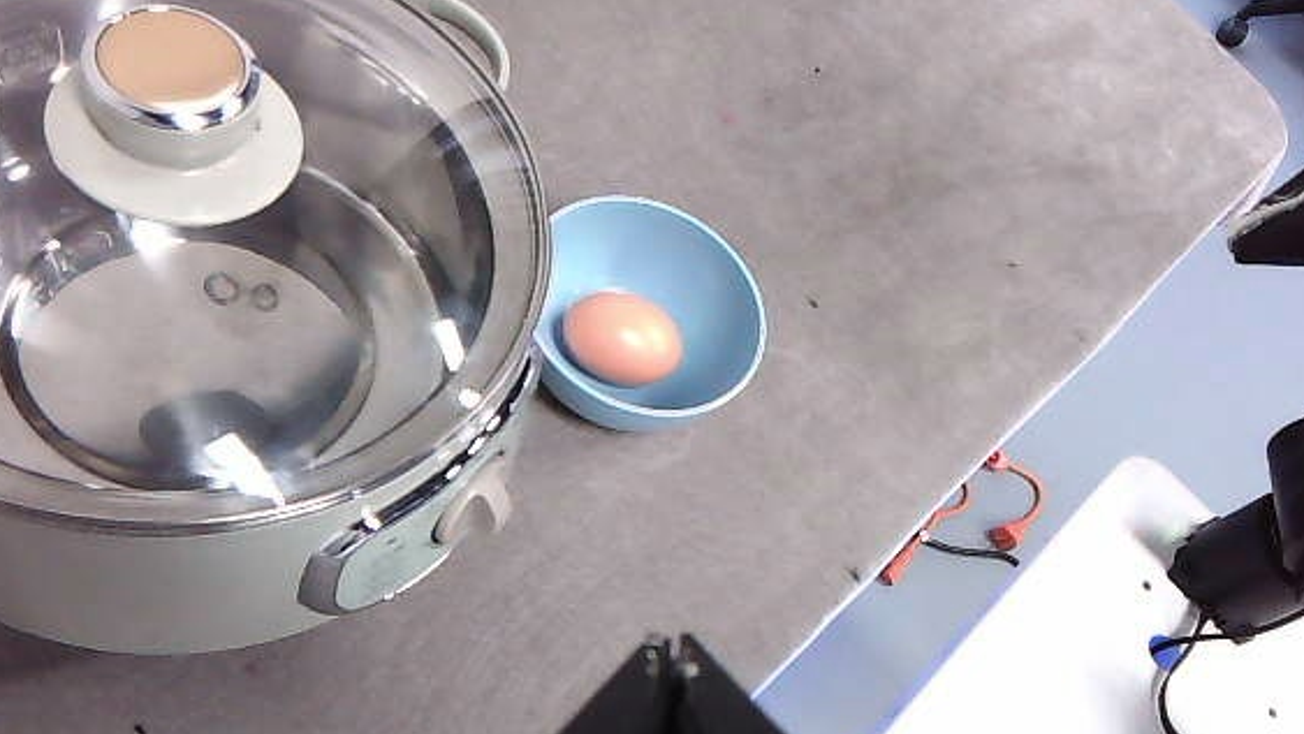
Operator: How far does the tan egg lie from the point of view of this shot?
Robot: around 19.7 inches
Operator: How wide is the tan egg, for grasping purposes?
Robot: around 2.4 inches
